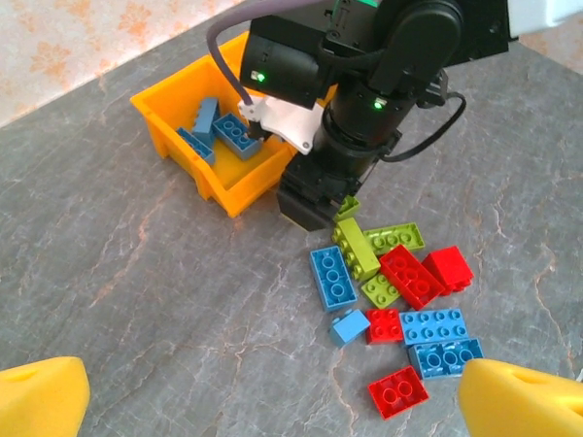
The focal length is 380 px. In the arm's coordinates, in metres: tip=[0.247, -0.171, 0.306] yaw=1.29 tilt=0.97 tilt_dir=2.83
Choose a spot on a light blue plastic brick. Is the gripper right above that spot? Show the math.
Light blue plastic brick: at (434, 359)
Spot straight below the gripper: (264, 431)
Gap right in the picture ≈ 0.164 m
Gap up in the picture ≈ 0.060 m
Picture right, in the arm's axes = (cos(yaw), sin(yaw)) = (cos(1.29), sin(1.29)) = (0.277, 0.961)
Picture up, in the arm's axes = (-sin(yaw), cos(yaw)) = (-0.961, 0.277)
Move = gap right * picture right + gap up * picture up = 0.164 * (0.277, 0.961) + 0.060 * (-0.961, 0.277) = (-0.012, 0.174) m
Target = tip + move = (0.247, -0.171) + (-0.012, 0.174) = (0.235, 0.003) m
Length of the move = sqrt((-0.012)^2 + 0.174^2) = 0.174 m
Lined up (within 0.02 m)? 0.174 >= 0.02, so no
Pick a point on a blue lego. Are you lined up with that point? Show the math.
Blue lego: at (346, 327)
Spot straight below the gripper: (264, 431)
Gap right in the picture ≈ 0.078 m
Gap up in the picture ≈ 0.087 m
Picture right, in the arm's axes = (cos(yaw), sin(yaw)) = (cos(1.29), sin(1.29)) = (0.277, 0.961)
Picture up, in the arm's axes = (-sin(yaw), cos(yaw)) = (-0.961, 0.277)
Move = gap right * picture right + gap up * picture up = 0.078 * (0.277, 0.961) + 0.087 * (-0.961, 0.277) = (-0.062, 0.099) m
Target = tip + move = (0.247, -0.171) + (-0.062, 0.099) = (0.185, -0.072) m
Length of the move = sqrt((-0.062)^2 + 0.099^2) = 0.117 m
Lined up (within 0.02 m)? 0.117 >= 0.02, so no
